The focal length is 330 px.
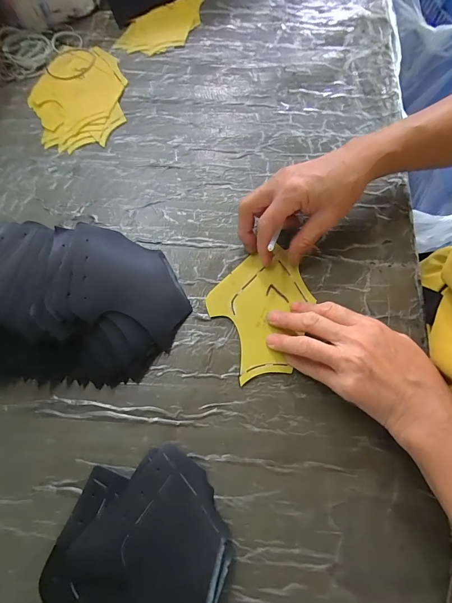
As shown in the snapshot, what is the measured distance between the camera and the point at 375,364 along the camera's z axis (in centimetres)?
25.4

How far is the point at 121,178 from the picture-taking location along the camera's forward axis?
1.274 ft

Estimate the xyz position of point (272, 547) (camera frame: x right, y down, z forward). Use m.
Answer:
(0.039, 0.205, 0.271)

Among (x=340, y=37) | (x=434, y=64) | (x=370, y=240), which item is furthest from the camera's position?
(x=434, y=64)

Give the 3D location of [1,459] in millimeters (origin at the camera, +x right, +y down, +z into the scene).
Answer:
(-204, 143, 296)

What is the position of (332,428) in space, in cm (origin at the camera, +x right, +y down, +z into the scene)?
(9.8, 11.6, 29.8)

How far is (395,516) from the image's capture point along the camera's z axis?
0.276 metres

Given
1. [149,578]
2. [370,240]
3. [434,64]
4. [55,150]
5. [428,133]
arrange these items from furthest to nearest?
[434,64] > [55,150] > [370,240] > [428,133] > [149,578]

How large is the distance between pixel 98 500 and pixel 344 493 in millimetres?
212

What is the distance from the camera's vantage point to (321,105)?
16.20 inches

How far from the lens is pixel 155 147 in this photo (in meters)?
0.398

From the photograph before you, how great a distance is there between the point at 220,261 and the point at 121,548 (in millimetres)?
269

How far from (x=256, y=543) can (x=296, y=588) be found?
43mm

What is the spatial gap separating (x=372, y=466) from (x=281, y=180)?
10.59 inches

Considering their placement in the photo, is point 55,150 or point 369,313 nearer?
point 369,313

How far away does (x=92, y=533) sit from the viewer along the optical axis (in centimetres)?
27.0

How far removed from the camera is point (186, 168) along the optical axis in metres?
0.391

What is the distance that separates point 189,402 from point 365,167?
272 millimetres

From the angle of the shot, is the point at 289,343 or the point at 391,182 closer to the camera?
the point at 289,343

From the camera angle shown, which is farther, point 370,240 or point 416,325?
point 370,240

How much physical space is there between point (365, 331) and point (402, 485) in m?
0.139

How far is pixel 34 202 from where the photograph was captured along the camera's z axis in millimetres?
377

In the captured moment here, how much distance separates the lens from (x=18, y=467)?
295 millimetres
